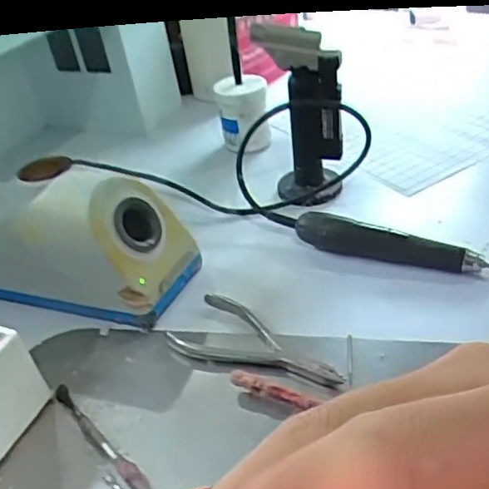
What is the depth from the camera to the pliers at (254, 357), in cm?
41.4
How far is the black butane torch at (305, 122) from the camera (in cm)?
53.1
